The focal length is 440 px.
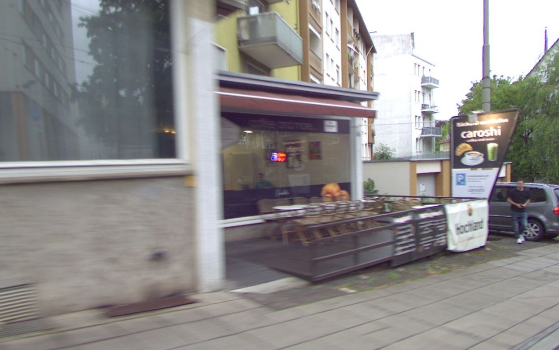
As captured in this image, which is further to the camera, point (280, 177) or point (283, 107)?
point (280, 177)

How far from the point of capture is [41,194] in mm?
4301

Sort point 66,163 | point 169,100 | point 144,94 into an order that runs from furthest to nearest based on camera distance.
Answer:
1. point 144,94
2. point 169,100
3. point 66,163

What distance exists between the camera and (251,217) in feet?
32.2

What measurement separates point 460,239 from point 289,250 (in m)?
3.53

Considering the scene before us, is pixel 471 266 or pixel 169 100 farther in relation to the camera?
pixel 471 266

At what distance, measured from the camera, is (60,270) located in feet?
14.5

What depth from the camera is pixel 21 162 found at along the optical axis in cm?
438

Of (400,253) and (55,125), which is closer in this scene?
(55,125)

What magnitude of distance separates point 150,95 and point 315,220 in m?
4.75

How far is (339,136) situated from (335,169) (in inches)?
35.6

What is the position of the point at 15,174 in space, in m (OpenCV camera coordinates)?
(-2.69, -0.01, 4.28)

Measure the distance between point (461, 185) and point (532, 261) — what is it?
94.6 inches

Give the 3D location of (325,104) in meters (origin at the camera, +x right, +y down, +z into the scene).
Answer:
(0.97, -1.46, 9.75)

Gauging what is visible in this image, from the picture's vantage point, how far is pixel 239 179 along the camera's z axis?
1539 centimetres

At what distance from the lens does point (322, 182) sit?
13.3 m

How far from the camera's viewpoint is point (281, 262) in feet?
24.6

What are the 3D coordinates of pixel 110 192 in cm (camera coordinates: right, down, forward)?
(-190, 19, 483)

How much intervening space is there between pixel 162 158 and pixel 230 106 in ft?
7.12

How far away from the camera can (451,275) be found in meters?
7.79

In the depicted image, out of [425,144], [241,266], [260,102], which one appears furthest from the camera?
[425,144]

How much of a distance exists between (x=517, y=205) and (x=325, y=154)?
5390mm

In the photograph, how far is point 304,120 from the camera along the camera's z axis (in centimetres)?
1111
